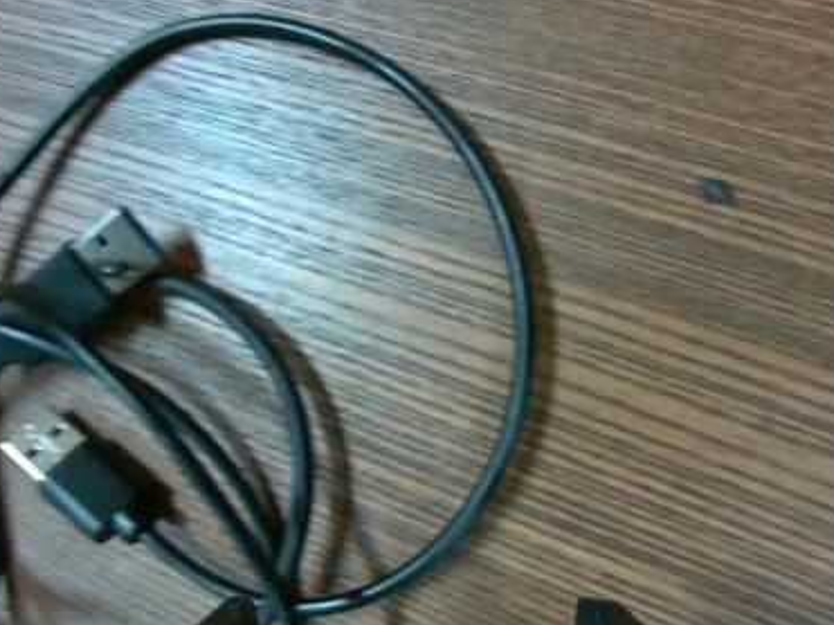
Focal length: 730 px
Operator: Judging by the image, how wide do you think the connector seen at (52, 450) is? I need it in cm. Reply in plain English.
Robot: Best guess: 1.3 cm.
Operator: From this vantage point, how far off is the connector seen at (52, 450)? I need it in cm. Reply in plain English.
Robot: 14.4 cm.
